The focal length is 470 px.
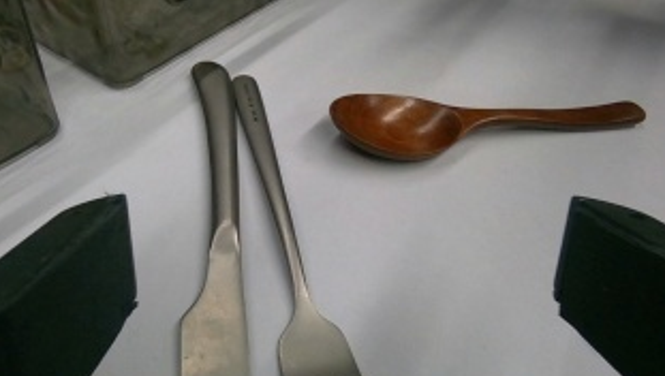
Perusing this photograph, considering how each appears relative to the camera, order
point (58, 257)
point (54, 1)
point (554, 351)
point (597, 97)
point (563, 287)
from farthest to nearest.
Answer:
point (597, 97) → point (54, 1) → point (554, 351) → point (563, 287) → point (58, 257)

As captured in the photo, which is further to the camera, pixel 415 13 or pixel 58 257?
pixel 415 13

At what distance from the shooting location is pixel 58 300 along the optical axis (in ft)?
0.206

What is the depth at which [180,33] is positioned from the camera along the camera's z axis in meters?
0.234

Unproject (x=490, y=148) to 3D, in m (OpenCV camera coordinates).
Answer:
(0.078, -0.020, 0.235)

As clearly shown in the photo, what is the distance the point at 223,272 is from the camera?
0.539ft

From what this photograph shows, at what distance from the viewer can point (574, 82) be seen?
0.288 metres

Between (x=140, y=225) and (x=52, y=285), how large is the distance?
11.6cm

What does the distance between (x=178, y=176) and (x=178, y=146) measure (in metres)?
0.018

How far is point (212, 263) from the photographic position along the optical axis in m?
0.165

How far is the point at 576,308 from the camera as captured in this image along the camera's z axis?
0.289 feet

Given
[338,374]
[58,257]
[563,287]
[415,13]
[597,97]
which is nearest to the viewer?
[58,257]

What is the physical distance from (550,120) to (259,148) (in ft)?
0.497

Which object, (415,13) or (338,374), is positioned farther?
(415,13)

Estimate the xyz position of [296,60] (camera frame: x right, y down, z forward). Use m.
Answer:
(-0.021, -0.071, 0.258)

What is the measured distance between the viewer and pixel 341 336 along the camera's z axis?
6.13 inches

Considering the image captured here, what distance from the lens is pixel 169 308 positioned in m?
0.152

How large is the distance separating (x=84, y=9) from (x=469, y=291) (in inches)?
7.78

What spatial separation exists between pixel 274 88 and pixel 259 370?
144 millimetres

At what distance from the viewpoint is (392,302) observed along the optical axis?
0.553ft

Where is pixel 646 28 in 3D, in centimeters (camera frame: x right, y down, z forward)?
(23.1, -11.8, 35.4)

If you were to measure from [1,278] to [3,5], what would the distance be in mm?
135

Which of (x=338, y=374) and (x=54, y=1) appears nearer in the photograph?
(x=338, y=374)
